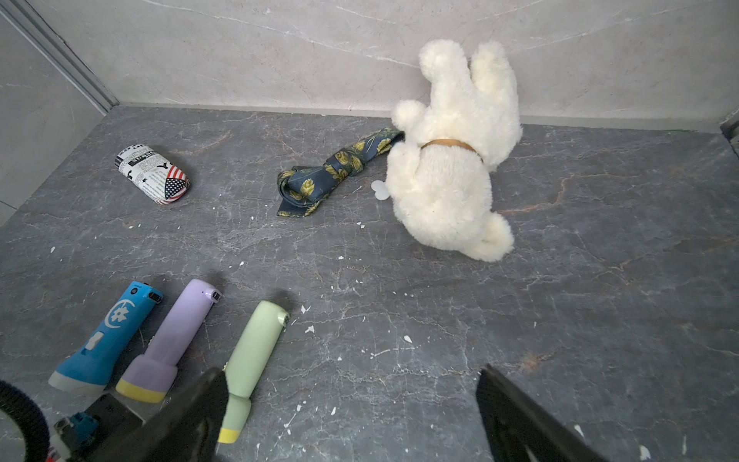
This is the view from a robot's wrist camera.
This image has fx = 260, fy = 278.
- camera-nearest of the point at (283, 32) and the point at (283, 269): The point at (283, 269).
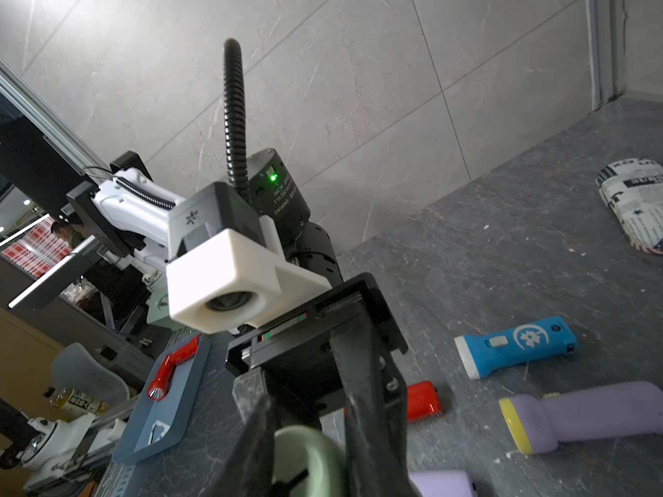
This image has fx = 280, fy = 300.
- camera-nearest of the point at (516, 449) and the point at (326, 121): The point at (516, 449).
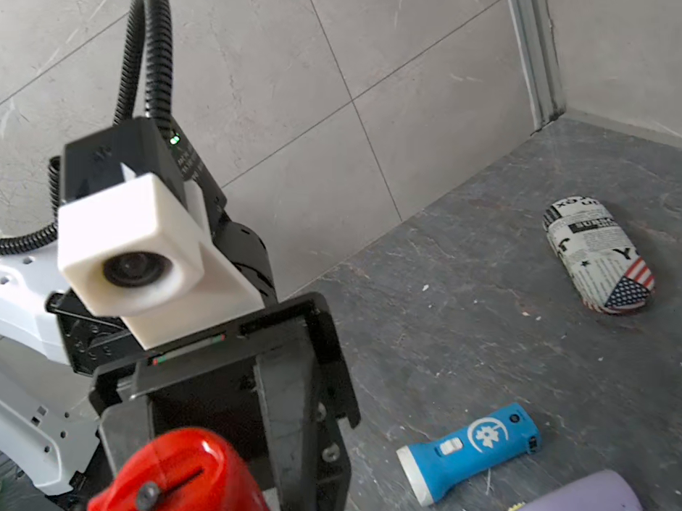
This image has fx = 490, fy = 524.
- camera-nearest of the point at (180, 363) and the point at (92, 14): The point at (180, 363).
